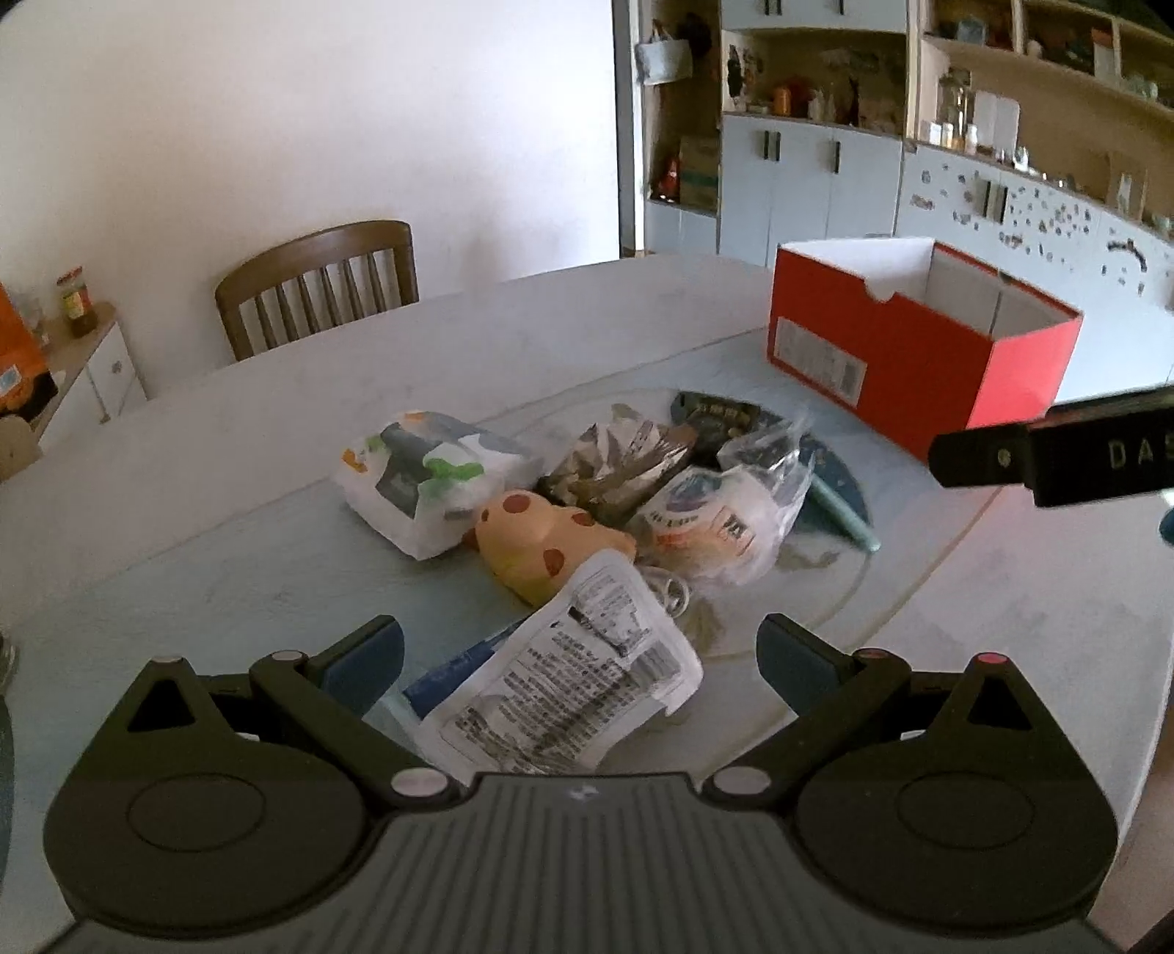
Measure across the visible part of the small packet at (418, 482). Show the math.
True size ≈ 8.5 cm
Edge pixels: (368, 523), (485, 430)
Size in pixels = √((485 - 368)² + (523 - 430)²) = 149 px
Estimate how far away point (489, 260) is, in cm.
133.5
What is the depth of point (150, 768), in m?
0.048
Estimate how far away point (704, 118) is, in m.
2.284
